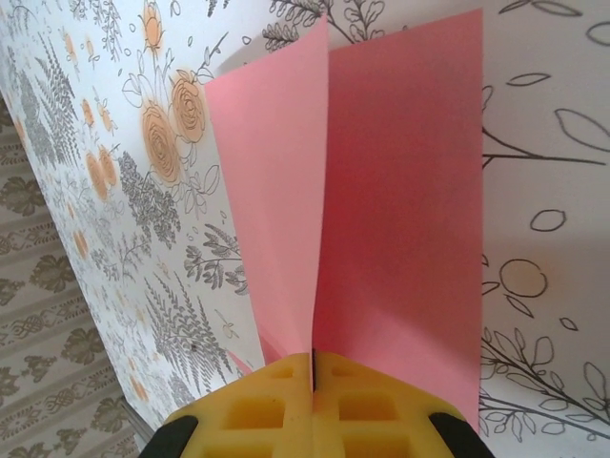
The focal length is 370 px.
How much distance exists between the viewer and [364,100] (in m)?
0.091

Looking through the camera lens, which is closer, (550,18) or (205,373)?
(550,18)

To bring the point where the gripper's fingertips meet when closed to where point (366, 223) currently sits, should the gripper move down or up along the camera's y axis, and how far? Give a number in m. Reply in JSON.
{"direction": "up", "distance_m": 0.037}

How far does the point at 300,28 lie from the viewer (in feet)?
0.326

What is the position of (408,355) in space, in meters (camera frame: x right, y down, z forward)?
(0.029, 0.037, 0.108)

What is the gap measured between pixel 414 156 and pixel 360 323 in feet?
0.188

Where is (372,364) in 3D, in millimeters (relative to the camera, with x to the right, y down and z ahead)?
(21, 44, 120)

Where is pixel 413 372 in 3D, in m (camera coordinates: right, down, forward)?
(0.031, 0.042, 0.109)

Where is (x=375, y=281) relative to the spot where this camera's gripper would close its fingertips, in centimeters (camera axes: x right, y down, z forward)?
(1.8, -2.0, 1.5)

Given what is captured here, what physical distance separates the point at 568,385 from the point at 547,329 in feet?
0.042

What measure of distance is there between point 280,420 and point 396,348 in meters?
0.051

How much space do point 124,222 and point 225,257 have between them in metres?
0.148

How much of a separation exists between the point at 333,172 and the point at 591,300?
0.217ft

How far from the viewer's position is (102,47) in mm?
205

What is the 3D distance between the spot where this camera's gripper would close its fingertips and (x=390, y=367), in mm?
34

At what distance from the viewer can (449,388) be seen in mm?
101

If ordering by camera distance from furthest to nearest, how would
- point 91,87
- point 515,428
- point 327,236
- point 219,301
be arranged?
point 91,87 > point 219,301 > point 327,236 > point 515,428

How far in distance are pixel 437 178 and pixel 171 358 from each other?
0.971 ft

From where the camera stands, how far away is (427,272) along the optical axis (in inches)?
3.71

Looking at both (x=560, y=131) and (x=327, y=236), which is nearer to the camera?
(x=560, y=131)

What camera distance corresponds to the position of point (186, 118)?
0.161m

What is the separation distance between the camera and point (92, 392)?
0.670 meters

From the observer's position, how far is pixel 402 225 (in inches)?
3.74

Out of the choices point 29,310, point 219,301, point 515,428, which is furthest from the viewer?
point 29,310

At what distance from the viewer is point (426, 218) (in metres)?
0.090

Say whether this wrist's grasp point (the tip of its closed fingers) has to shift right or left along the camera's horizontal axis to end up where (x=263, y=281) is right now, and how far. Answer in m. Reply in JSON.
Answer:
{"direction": "left", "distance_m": 0.019}

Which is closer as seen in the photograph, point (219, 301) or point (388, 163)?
point (388, 163)
